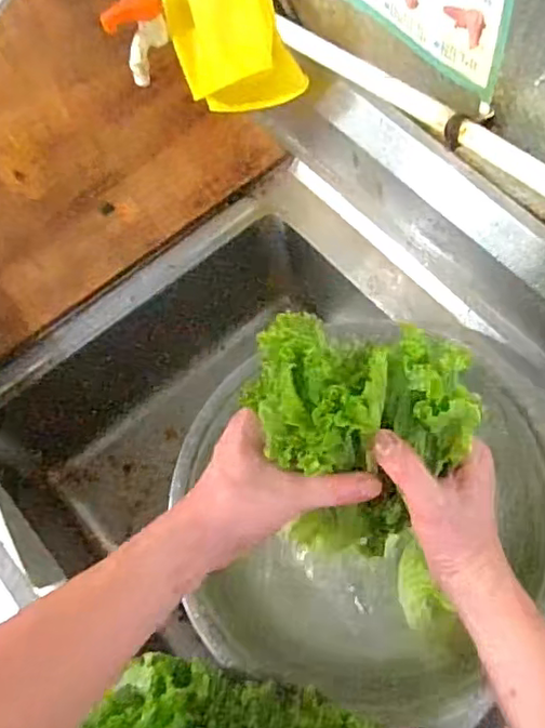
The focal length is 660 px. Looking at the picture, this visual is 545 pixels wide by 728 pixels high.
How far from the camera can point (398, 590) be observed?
601 millimetres

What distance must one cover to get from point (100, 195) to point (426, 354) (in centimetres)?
48.4

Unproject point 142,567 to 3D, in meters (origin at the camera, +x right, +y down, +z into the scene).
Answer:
(-0.073, 0.117, 0.399)

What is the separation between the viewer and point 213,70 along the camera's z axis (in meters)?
0.644

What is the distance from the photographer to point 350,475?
1.473 feet

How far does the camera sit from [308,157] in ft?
2.560

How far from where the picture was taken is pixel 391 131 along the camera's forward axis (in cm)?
64.5

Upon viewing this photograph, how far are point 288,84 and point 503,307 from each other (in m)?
0.318

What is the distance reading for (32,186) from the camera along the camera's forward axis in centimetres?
77.0

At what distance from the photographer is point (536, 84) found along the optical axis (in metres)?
0.476

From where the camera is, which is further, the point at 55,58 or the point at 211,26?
the point at 55,58

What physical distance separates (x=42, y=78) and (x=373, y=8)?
45.0 cm

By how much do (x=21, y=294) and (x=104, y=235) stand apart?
109 millimetres

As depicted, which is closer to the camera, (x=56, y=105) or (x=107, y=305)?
(x=107, y=305)

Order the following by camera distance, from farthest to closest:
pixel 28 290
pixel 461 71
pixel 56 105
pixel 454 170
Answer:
pixel 56 105, pixel 28 290, pixel 454 170, pixel 461 71

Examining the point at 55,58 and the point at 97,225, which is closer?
the point at 97,225

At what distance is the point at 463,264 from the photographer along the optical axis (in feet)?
2.206

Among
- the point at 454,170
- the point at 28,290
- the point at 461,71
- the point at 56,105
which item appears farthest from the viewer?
the point at 56,105

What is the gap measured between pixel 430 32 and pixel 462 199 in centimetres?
15.8

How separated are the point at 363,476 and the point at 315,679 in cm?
23.7

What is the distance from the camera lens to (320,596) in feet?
1.984

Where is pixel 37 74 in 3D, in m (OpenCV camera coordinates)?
(-0.283, -0.358, 0.831)

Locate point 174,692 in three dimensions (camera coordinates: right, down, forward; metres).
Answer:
(-0.060, 0.210, 0.443)
